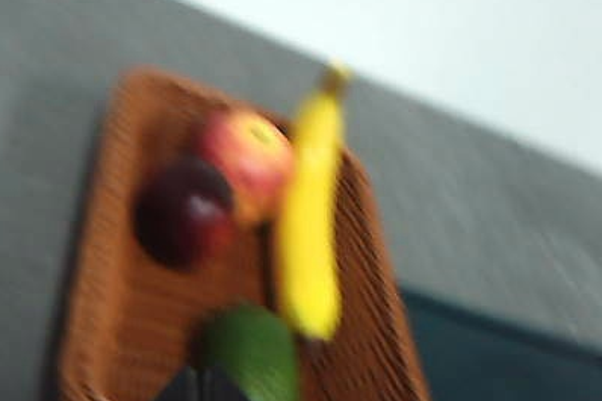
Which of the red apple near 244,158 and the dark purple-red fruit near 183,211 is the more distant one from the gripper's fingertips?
The red apple.
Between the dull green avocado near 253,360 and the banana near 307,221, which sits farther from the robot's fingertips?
The banana.
